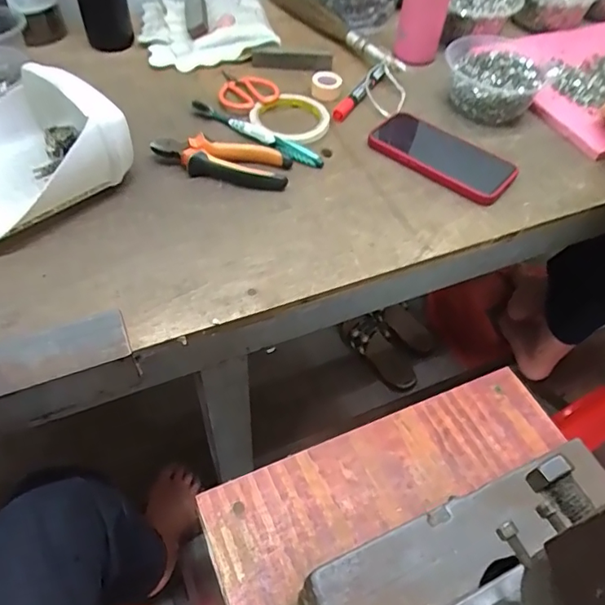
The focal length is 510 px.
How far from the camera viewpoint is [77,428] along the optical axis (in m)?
1.078

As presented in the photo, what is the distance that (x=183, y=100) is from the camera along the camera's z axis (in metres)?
0.737

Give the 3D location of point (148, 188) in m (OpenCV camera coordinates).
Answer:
(-0.163, -0.121, 0.540)

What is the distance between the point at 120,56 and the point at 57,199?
0.338 meters

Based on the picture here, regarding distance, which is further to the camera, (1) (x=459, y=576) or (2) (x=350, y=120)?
(2) (x=350, y=120)

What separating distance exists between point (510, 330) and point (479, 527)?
2.940 ft

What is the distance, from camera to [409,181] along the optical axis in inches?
22.38

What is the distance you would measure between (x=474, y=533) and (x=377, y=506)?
10.1 centimetres

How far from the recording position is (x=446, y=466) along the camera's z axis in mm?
412

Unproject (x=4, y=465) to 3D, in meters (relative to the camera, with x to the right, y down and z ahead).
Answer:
(-0.612, 0.334, 1.044)

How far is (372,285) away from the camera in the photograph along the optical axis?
495 millimetres

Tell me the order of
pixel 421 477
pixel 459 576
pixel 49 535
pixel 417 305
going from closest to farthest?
pixel 459 576, pixel 421 477, pixel 49 535, pixel 417 305

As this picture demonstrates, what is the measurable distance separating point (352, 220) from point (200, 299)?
18.0cm

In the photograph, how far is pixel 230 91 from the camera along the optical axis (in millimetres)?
678

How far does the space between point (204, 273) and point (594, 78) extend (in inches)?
23.57

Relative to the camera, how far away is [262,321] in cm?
46.4

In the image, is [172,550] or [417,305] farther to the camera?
[417,305]

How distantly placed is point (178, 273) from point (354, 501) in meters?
0.248

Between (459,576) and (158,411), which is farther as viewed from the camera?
(158,411)

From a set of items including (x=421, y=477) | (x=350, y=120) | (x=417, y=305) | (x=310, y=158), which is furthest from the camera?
(x=417, y=305)

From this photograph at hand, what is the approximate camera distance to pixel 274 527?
37.6 centimetres

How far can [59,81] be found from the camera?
552 mm

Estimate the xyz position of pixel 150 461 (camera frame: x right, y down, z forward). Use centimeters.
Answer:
(-35.0, 36.6, 116.8)
